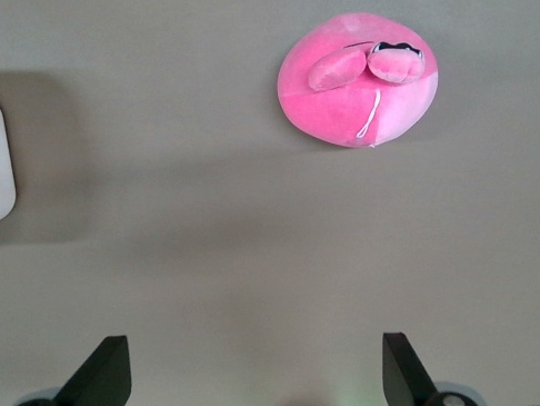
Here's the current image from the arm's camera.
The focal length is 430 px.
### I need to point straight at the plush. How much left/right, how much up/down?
Shift it 3.5 inches right and 5.2 inches up.

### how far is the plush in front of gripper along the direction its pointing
I'd say 11.7 inches.

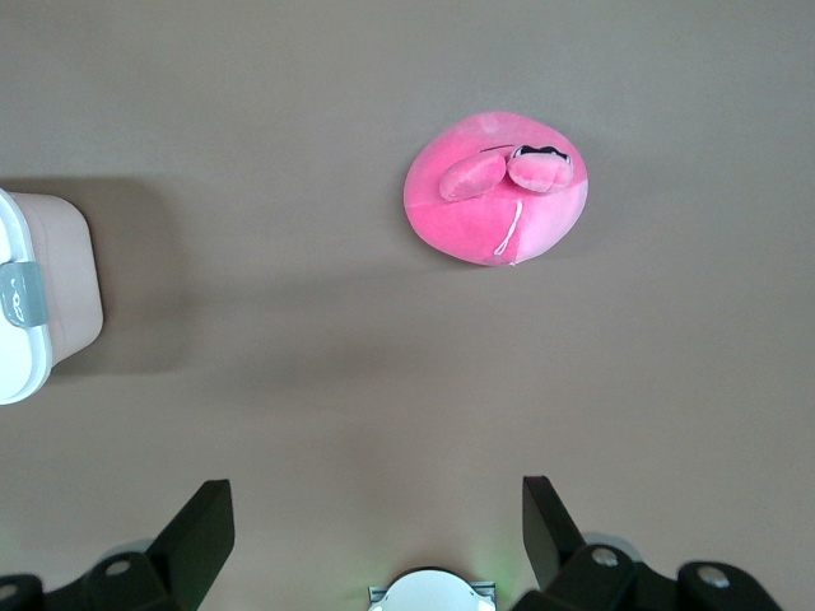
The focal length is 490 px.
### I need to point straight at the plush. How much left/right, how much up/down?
Shift it 3.6 inches right and 5.2 inches up.

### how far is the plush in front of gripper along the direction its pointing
I'd say 11.6 inches.

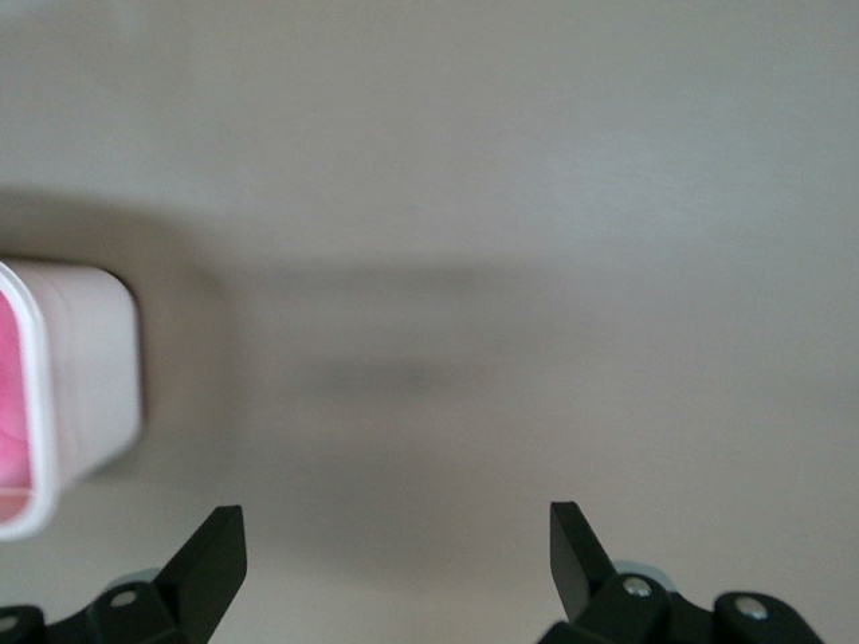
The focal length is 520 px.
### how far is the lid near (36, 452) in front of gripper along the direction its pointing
I'd say 9.1 inches.

